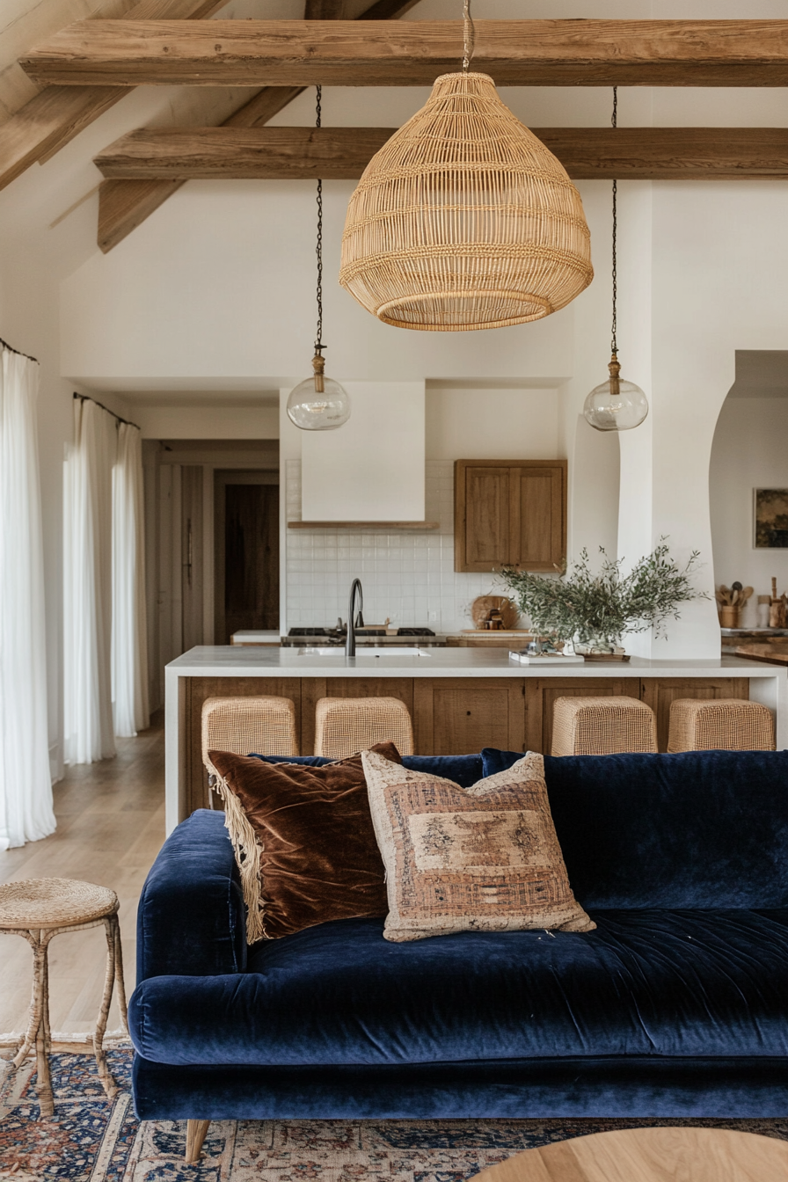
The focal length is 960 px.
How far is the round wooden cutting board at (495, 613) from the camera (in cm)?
738.7
